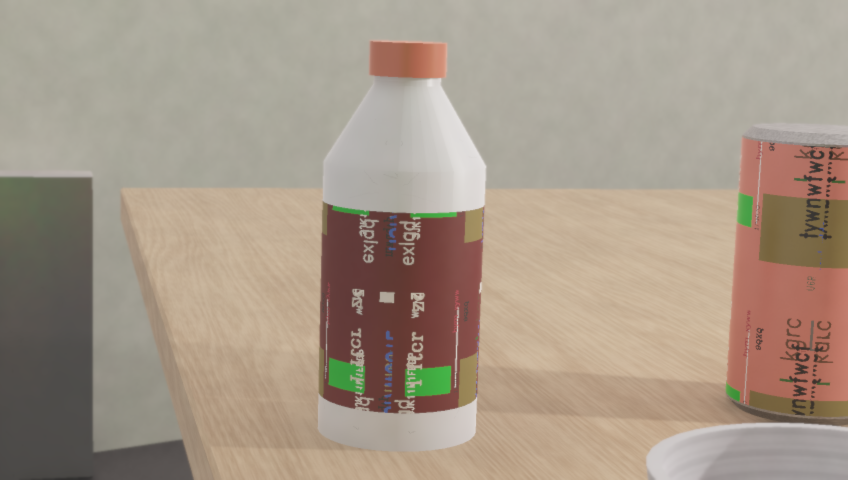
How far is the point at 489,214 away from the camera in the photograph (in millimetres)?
1238

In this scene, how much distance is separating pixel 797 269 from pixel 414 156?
17.3 cm

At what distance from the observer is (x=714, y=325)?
0.81 metres

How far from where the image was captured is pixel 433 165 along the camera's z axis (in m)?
0.55

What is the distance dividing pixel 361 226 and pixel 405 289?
29 millimetres

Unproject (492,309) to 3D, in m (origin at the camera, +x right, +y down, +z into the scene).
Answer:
(0.039, 0.039, 0.839)

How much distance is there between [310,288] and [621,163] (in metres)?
3.07

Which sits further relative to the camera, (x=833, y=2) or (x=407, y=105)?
(x=833, y=2)

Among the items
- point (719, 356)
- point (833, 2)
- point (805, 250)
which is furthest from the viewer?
point (833, 2)

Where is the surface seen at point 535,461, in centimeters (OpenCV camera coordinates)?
(4.2, 8.3, 55.6)

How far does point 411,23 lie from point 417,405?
2951 mm

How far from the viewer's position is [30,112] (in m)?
2.97

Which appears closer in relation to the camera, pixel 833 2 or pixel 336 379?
pixel 336 379

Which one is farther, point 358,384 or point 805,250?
point 805,250

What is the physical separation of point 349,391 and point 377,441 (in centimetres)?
2.2

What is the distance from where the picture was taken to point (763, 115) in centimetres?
417.2

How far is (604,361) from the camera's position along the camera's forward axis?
0.72 metres

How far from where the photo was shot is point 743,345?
2.064 ft

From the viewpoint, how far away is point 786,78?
4.20 m

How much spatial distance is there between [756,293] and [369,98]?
0.610 feet

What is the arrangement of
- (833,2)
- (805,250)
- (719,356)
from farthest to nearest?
(833,2)
(719,356)
(805,250)

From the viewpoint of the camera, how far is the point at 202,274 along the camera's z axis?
91.9 cm

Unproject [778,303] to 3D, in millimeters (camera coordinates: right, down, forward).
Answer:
(147, 26, 613)
